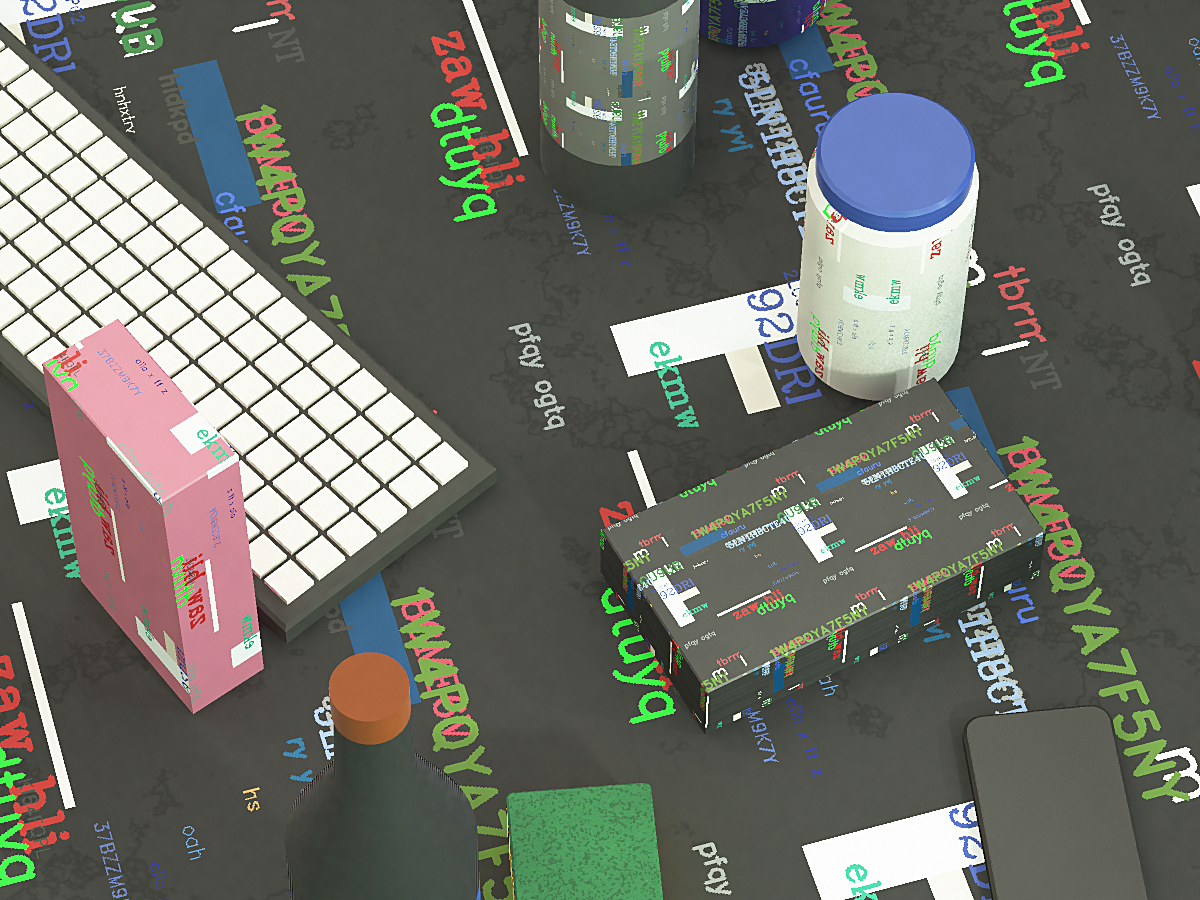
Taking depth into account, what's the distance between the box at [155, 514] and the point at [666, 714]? 27 cm.
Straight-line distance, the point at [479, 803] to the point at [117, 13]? 49 cm.
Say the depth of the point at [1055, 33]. 216 cm.
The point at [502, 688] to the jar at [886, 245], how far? 26 cm.
